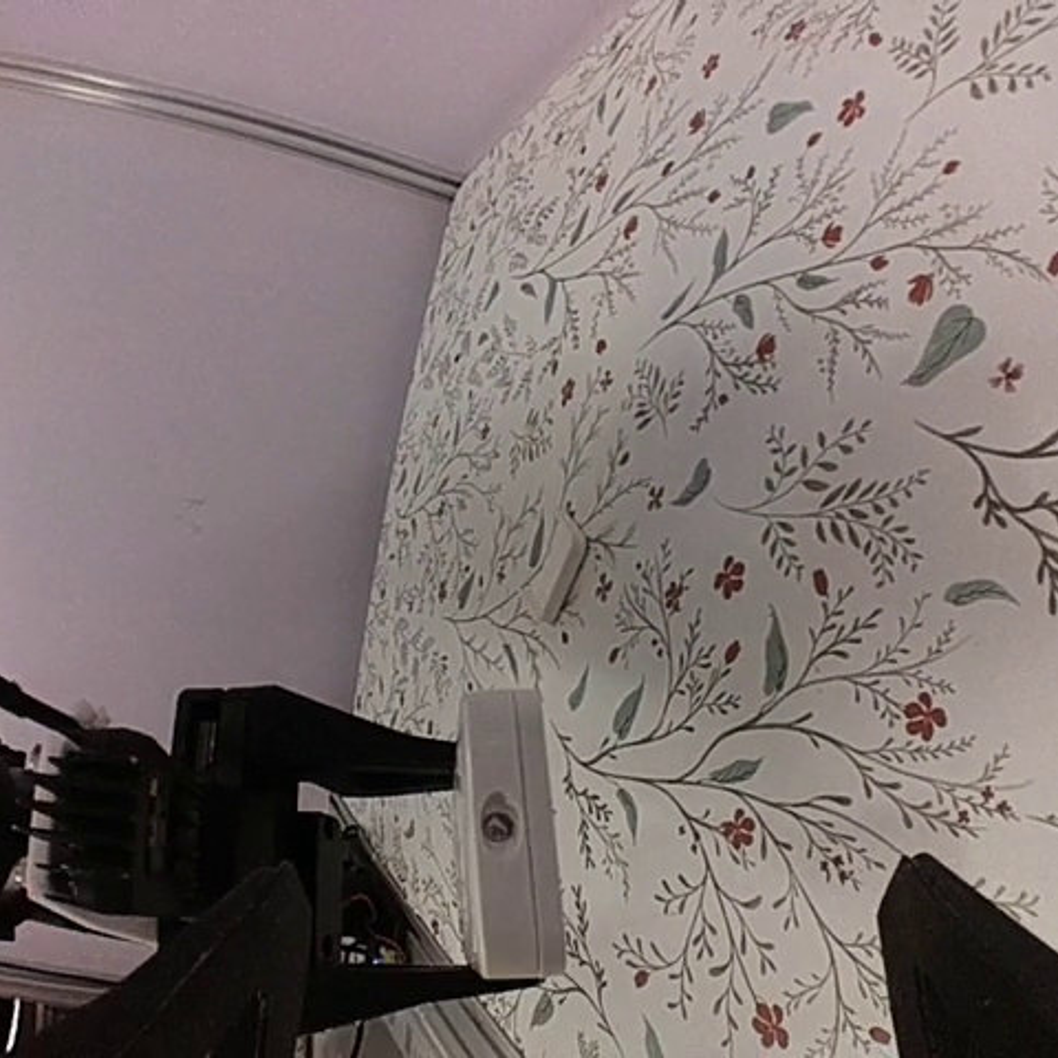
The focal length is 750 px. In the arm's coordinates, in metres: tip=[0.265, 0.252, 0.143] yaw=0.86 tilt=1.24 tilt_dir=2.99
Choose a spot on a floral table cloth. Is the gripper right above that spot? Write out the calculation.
Floral table cloth: pixel (871, 309)
Spot straight below the gripper: (1030, 856)
Error right in the image ≈ -0.005 m
Error up in the image ≈ 0.184 m
Image right, in the arm's axes = (cos(yaw), sin(yaw)) = (cos(0.86), sin(0.86)) = (0.652, 0.758)
Image up, in the arm's axes = (-sin(yaw), cos(yaw)) = (-0.758, 0.652)
Move = error right * image right + error up * image up = -0.005 * (0.652, 0.758) + 0.184 * (-0.758, 0.652) = (-0.143, 0.116) m
Goal = tip + move = (0.265, 0.252) + (-0.143, 0.116) = (0.122, 0.368) m
Distance to move = sqrt((-0.143)^2 + 0.116^2) = 0.184 m
Lined up (within 0.02 m)? 0.184 >= 0.02, so no
